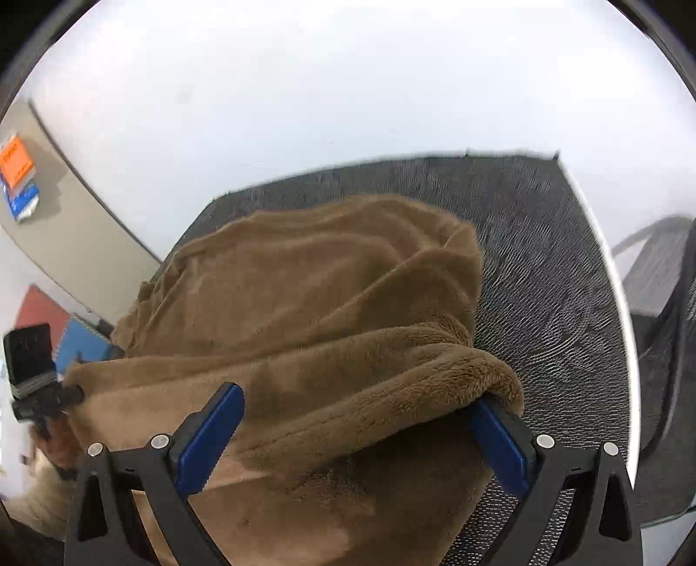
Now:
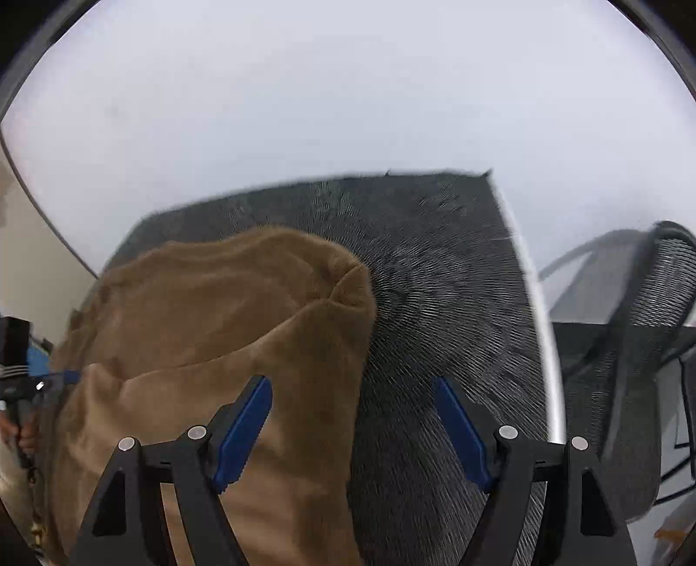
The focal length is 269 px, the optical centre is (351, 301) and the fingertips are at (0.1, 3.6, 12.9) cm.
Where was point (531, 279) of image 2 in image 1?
[606, 251]
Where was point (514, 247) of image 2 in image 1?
[588, 221]
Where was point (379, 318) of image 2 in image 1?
[485, 273]
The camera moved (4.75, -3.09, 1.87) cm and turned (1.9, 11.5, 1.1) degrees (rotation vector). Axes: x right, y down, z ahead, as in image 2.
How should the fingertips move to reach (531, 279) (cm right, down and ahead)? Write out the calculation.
Same point in image 1: (606, 251)
Lens distortion: too large to triangulate
Depth by eye ~ 21.7 cm
Right of the camera ~ 17.3 cm
Down from the camera ~ -2.1 cm
From the fingertips = (right, down, depth) - fingertips = (17.3, -2.1, 21.7) - (0.1, 3.6, 12.9) = (17.2, -5.7, 8.8) cm
Between the fingers? no
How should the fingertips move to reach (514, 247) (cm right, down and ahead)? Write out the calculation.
Same point in image 1: (588, 221)
Lens distortion: too large to triangulate
Depth by eye ~ 24.2 cm
Right of the camera ~ 17.2 cm
Down from the camera ~ -5.7 cm
From the fingertips = (right, down, depth) - fingertips = (17.2, -5.7, 24.2) - (0.1, 3.6, 12.9) = (17.1, -9.3, 11.3) cm
Between the fingers? no
